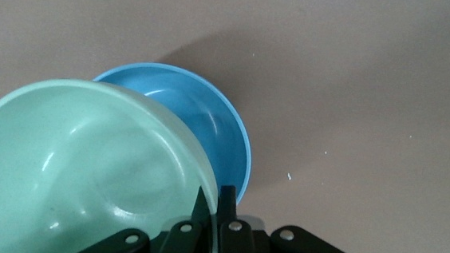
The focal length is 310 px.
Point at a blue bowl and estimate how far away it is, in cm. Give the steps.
Position in the image: (185, 92)
Endpoints: (132, 63), (250, 167)
Size in the image = √((250 - 132)² + (167 - 63)²) = 157 px
Physical size ≈ 10.9 cm
Depth = focal length · physical size / size in the image = 310 · 10.9 / 157 = 21.5 cm
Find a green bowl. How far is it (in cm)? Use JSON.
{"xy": [86, 160], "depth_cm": 18.7}
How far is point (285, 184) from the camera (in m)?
0.27
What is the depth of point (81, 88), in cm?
15.8
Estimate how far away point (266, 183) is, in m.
0.27
